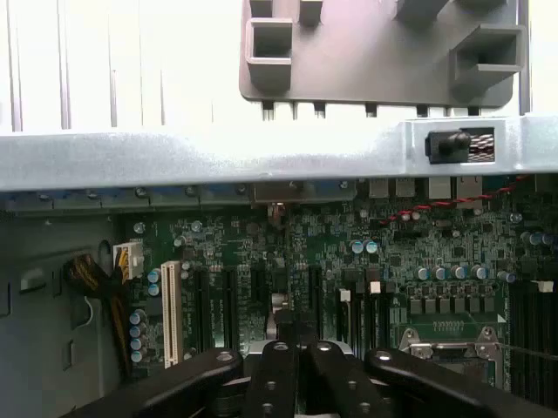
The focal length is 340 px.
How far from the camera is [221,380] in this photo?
9.5 centimetres

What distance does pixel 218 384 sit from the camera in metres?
0.094
